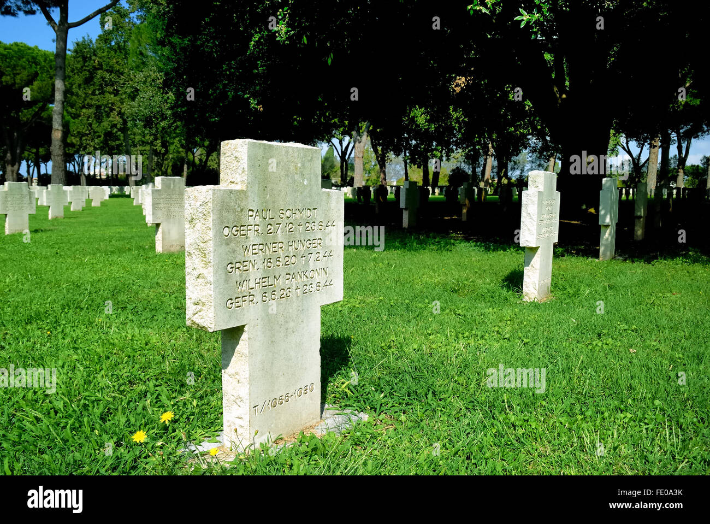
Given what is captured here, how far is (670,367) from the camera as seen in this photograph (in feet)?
14.6

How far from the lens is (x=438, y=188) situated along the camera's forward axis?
55.7m

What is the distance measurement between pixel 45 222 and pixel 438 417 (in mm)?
17978

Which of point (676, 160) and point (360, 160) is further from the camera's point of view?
point (676, 160)

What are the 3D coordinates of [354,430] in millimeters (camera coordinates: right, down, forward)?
(-2, 1118, 3537)

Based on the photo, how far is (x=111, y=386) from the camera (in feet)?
13.0

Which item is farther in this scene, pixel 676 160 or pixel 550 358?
pixel 676 160

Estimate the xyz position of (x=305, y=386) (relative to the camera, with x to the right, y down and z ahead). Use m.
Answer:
(-0.34, 0.85, 3.65)

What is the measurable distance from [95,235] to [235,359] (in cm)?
1225

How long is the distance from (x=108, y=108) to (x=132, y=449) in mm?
42964

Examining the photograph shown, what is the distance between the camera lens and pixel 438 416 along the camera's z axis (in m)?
3.64

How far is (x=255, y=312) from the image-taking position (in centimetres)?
322

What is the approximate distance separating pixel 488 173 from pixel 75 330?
4423cm

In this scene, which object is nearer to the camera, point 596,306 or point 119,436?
point 119,436

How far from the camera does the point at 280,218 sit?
132 inches

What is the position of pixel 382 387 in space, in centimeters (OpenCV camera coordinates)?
(21, 98, 416)

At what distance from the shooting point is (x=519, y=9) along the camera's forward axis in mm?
9141

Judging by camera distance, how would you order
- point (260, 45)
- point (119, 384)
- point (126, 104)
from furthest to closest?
1. point (126, 104)
2. point (260, 45)
3. point (119, 384)

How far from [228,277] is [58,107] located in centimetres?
2395

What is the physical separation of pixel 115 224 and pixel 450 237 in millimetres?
10977

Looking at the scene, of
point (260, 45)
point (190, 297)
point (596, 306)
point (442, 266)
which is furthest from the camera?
point (260, 45)

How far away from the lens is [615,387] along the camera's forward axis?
4.03m
